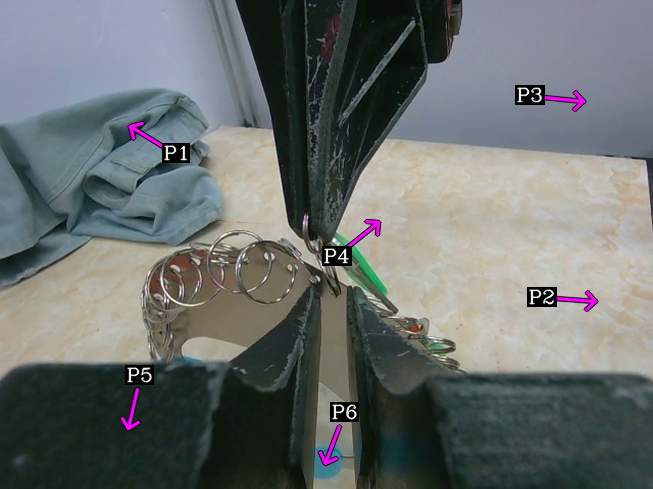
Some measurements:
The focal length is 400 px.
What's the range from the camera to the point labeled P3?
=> Approx. 54.7 centimeters.
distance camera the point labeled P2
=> Approx. 33.1 centimeters.
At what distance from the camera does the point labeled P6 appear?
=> Approx. 24.0 centimeters.
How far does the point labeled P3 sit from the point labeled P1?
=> Approx. 62.8 centimeters.
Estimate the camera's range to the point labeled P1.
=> Approx. 54.5 centimeters.
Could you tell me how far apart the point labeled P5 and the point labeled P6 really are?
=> Approx. 24.0 centimeters.
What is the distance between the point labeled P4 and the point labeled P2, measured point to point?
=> Approx. 22.6 centimeters.
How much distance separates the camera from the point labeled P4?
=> Approx. 46.3 centimeters.
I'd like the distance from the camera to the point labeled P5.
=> Approx. 3.1 centimeters.
